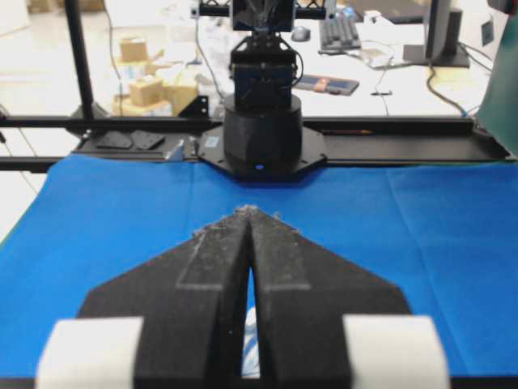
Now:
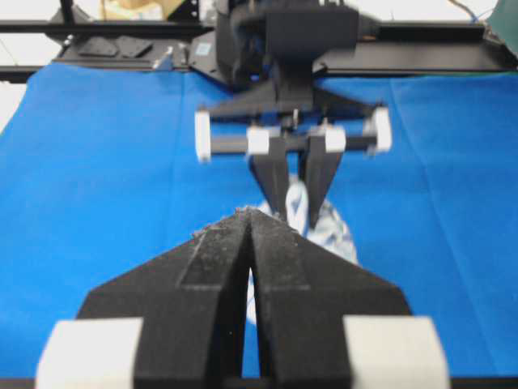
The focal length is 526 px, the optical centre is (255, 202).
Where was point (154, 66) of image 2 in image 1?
[166, 157]
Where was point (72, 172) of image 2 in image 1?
[86, 254]
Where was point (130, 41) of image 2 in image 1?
[144, 135]
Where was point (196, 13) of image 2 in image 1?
[205, 110]
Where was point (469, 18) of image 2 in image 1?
[459, 113]
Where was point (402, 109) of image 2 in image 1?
[398, 195]
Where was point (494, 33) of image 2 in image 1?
[483, 127]
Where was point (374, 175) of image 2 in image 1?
[373, 257]
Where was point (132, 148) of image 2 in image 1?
[144, 232]
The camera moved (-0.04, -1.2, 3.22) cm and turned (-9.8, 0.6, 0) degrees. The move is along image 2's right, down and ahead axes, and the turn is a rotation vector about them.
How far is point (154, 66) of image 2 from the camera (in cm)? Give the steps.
In image 1: (166, 157)
Lens distortion: small
Corrected for the turn = (166, 157) rotated by (9.8, -0.6, 0) degrees = (158, 64)
Parallax in x = 158 − 154 = 4 px, too small to triangulate
Estimated depth ≈ 76.1 cm
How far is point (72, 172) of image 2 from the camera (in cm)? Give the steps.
In image 1: (86, 254)
Lens distortion: small
Corrected for the turn = (86, 254) rotated by (9.8, -0.6, 0) degrees = (80, 164)
Parallax in x = 80 − 72 = 8 px, too small to triangulate
Estimated depth ≈ 59.5 cm
